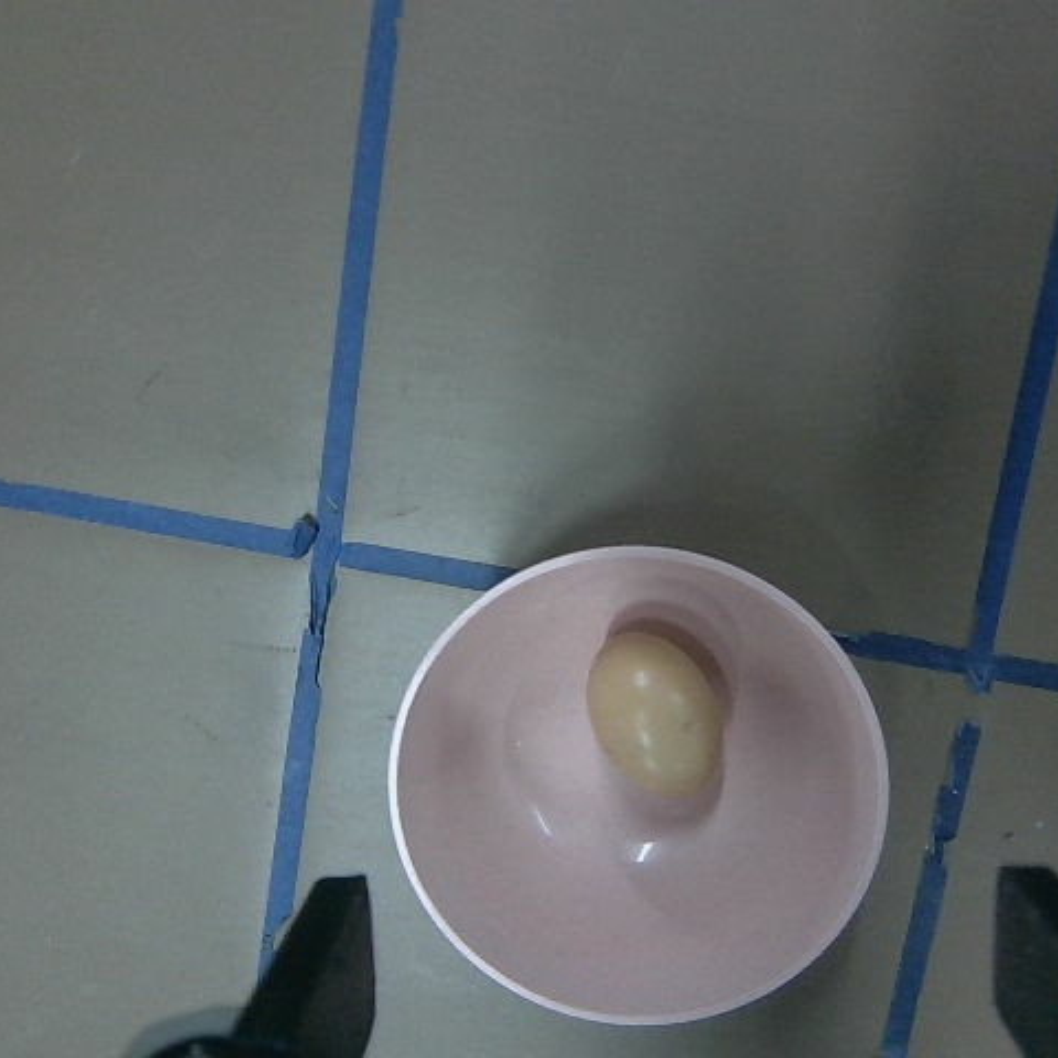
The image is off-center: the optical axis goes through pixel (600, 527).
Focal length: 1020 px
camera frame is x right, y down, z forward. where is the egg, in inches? (0.8, 2.4, 13.5)
